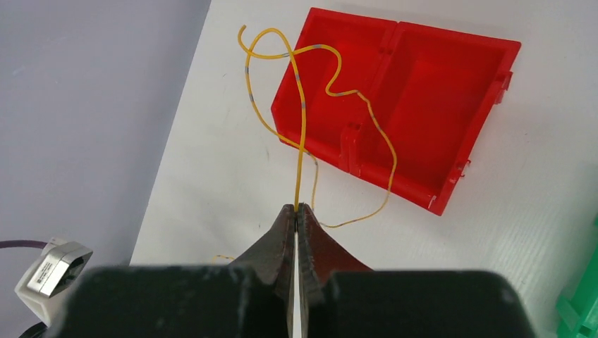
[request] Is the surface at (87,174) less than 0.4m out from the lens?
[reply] no
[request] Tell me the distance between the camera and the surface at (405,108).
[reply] 0.395m
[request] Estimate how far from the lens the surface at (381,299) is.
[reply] 0.031m
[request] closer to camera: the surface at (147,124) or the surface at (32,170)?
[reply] the surface at (32,170)
